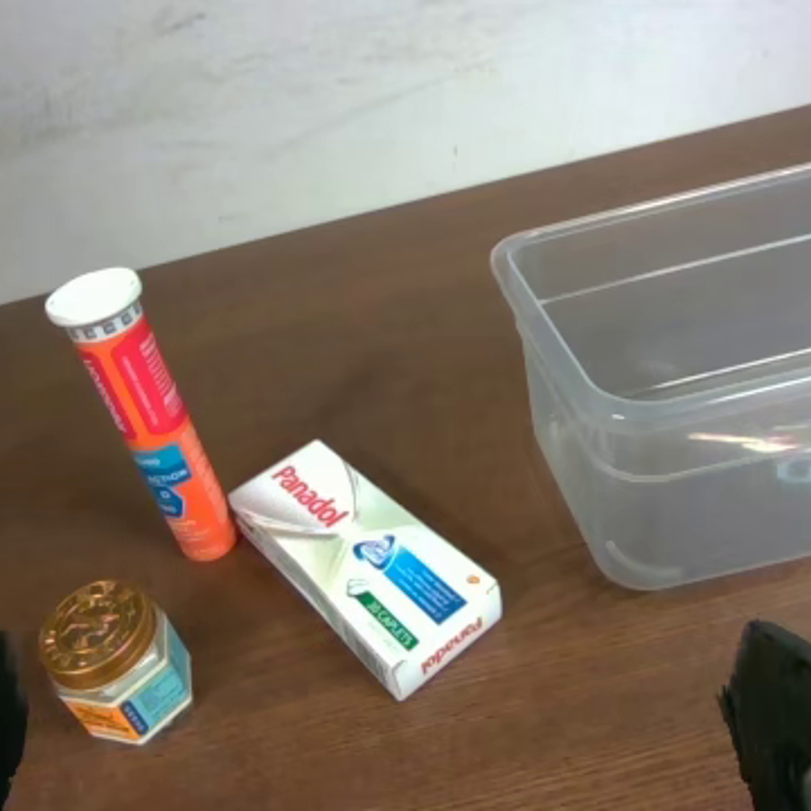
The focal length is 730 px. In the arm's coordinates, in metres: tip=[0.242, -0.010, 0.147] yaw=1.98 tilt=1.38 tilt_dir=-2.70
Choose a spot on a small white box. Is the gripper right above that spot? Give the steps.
Small white box: pixel (404, 595)
Where the gripper would land: below the picture
Gap right in the picture ≈ -0.016 m
Gap up in the picture ≈ 0.116 m
Picture right, in the arm's axes = (cos(yaw), sin(yaw)) = (cos(1.98), sin(1.98)) = (-0.398, 0.917)
Picture up, in the arm's axes = (-sin(yaw), cos(yaw)) = (-0.917, -0.398)
Move = gap right × picture right + gap up × picture up = -0.016 × (-0.398, 0.917) + 0.116 × (-0.917, -0.398) = (-0.100, -0.061) m
Target = tip + move = (0.242, -0.010) + (-0.100, -0.061) = (0.142, -0.071) m
Length of the move = √((-0.100)² + (-0.061)²) = 0.117 m
Lined up (within 0.02 m)? 0.117 ≥ 0.02, so no
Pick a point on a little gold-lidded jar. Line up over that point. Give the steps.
Little gold-lidded jar: pixel (113, 652)
Where the gripper would land: below the picture
Gap right in the picture ≈ -0.111 m
Gap up in the picture ≈ 0.088 m
Picture right, in the arm's axes = (cos(yaw), sin(yaw)) = (cos(1.98), sin(1.98)) = (-0.398, 0.917)
Picture up, in the arm's axes = (-sin(yaw), cos(yaw)) = (-0.917, -0.398)
Move = gap right × picture right + gap up × picture up = -0.111 × (-0.398, 0.917) + 0.088 × (-0.917, -0.398) = (-0.037, -0.137) m
Target = tip + move = (0.242, -0.010) + (-0.037, -0.137) = (0.205, -0.147) m
Length of the move = √((-0.037)² + (-0.137)²) = 0.142 m
Lined up before the move (within 0.02 m)? 0.142 ≥ 0.02, so no
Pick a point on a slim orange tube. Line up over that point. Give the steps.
Slim orange tube: pixel (93, 305)
Where the gripper would land: below the picture
Gap right in the picture ≈ -0.107 m
Gap up in the picture ≈ 0.170 m
Picture right, in the arm's axes = (cos(yaw), sin(yaw)) = (cos(1.98), sin(1.98)) = (-0.398, 0.917)
Picture up, in the arm's axes = (-sin(yaw), cos(yaw)) = (-0.917, -0.398)
Move = gap right × picture right + gap up × picture up = -0.107 × (-0.398, 0.917) + 0.170 × (-0.917, -0.398) = (-0.113, -0.166) m
Target = tip + move = (0.242, -0.010) + (-0.113, -0.166) = (0.129, -0.176) m
Length of the move = √((-0.113)² + (-0.166)²) = 0.201 m
Lined up before the move (within 0.02 m)? 0.201 ≥ 0.02, so no
